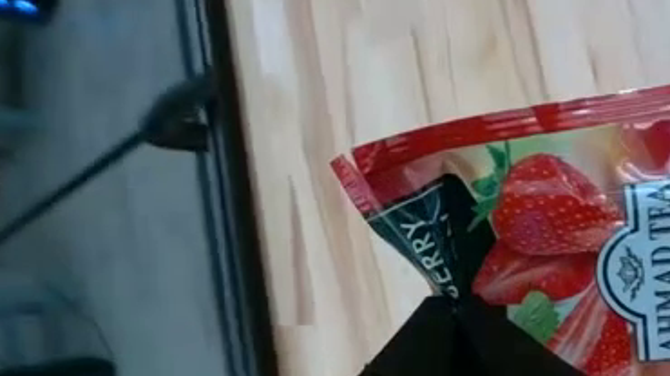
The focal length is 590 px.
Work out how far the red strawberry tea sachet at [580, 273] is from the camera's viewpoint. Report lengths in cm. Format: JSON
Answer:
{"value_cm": 9.0}
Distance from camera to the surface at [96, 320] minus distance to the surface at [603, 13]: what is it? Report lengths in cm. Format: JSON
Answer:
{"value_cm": 258.1}
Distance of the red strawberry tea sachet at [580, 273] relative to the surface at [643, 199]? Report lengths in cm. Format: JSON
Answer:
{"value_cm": 1.5}
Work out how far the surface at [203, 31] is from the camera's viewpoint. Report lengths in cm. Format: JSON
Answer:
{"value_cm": 46.7}
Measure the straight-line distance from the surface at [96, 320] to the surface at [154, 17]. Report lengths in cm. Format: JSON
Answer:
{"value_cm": 140.4}
